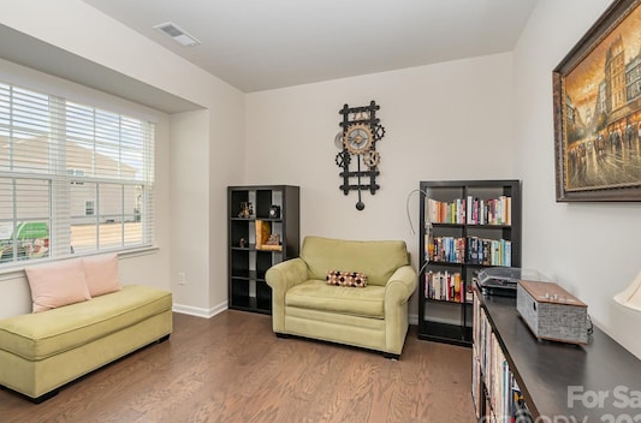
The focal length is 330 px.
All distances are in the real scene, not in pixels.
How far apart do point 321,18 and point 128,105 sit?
2.18 m

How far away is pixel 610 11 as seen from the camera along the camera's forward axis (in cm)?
130

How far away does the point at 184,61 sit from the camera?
3198 mm

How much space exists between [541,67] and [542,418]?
229cm

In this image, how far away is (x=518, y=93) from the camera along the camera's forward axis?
9.64ft

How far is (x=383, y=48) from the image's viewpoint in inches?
120

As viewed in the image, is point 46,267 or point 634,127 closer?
point 634,127

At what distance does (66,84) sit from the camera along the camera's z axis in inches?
107

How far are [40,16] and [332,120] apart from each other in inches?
105

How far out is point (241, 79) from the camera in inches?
148

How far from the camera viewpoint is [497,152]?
10.8 feet

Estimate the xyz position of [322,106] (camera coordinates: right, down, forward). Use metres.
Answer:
(0.02, -1.26, 3.88)

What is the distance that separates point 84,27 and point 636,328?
11.4 feet

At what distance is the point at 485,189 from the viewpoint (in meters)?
3.26

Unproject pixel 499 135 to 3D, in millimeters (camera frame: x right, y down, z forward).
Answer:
(1736, -748, 3262)

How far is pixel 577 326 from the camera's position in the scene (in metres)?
1.27

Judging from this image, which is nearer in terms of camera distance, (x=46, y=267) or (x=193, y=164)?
(x=46, y=267)

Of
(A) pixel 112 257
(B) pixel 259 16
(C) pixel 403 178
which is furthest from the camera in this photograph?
(C) pixel 403 178

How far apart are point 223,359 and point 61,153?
2.25 meters

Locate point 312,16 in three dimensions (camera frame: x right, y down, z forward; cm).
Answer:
(-7, -150, 249)

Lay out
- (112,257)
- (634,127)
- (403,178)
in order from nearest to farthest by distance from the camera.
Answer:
(634,127) → (112,257) → (403,178)

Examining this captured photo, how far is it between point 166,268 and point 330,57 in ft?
9.77

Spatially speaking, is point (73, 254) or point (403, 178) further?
point (403, 178)
